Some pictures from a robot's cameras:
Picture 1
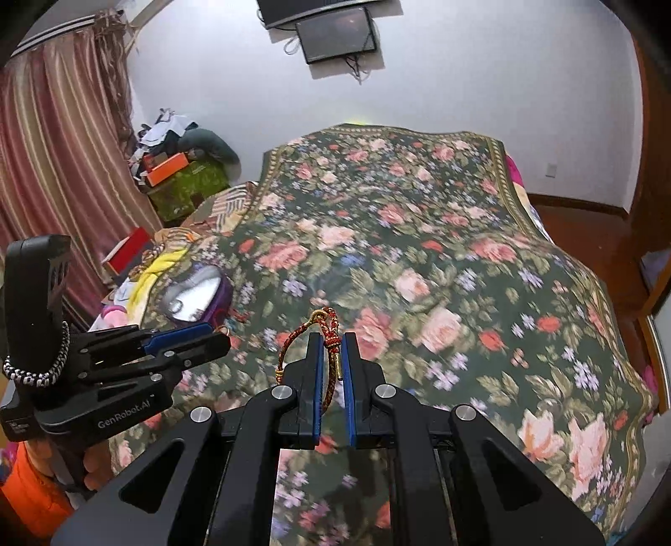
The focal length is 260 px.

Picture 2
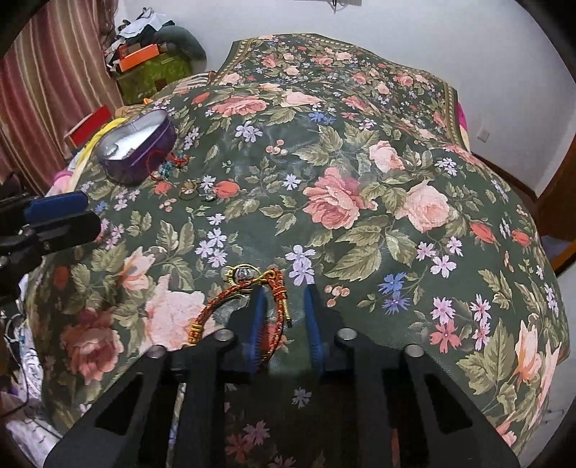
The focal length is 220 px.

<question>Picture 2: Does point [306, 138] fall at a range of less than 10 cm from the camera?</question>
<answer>no</answer>
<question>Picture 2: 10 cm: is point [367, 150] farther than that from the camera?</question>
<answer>yes</answer>
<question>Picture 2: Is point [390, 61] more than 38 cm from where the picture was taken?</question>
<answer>yes</answer>
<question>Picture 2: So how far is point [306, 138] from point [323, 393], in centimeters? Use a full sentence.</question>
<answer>The real-world distance between point [306, 138] and point [323, 393] is approximately 19.1 cm.</answer>
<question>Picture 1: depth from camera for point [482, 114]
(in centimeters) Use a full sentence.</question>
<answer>The estimated depth of point [482, 114] from the camera is 103.8 cm.</answer>
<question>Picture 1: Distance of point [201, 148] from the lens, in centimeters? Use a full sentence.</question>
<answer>The distance from the camera to point [201, 148] is 141.0 cm.</answer>
